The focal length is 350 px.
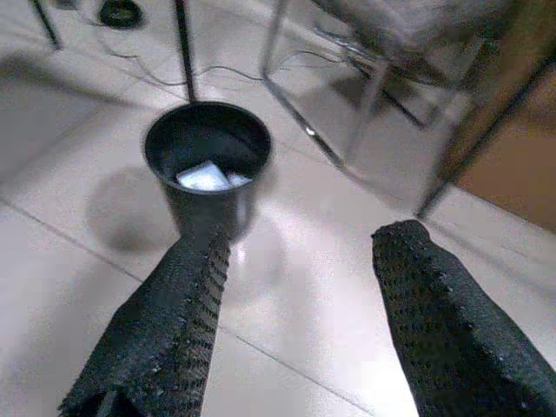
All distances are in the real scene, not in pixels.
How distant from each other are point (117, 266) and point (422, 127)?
0.969m

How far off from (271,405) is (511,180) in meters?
0.783

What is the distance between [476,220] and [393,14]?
0.572 metres

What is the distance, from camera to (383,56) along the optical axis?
27.94 inches

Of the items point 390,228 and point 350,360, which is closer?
point 390,228

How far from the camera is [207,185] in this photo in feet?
2.783

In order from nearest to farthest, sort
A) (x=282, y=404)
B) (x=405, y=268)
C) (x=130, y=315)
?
(x=130, y=315) → (x=405, y=268) → (x=282, y=404)

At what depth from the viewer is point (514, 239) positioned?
920 mm

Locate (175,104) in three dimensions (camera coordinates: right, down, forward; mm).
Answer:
(-311, -302, 1086)

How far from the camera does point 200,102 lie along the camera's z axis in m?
0.770

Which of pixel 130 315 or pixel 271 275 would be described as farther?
pixel 271 275

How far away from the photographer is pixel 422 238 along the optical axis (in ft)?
0.270

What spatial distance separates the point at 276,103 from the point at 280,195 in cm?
35.5

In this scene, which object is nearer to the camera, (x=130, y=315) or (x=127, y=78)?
(x=130, y=315)

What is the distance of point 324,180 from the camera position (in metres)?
0.984

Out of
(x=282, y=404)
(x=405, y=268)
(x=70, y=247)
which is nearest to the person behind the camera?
(x=405, y=268)

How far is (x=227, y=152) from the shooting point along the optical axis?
2.793ft

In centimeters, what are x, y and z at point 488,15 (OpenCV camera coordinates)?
(46.9, -41.7, 78.8)

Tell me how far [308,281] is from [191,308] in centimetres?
78.4

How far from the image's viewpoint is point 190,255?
0.075 meters

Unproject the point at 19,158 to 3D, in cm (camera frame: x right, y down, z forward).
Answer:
(-67.5, -11.6, 92.8)

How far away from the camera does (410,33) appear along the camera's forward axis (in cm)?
68.8

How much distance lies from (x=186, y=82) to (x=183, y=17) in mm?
167
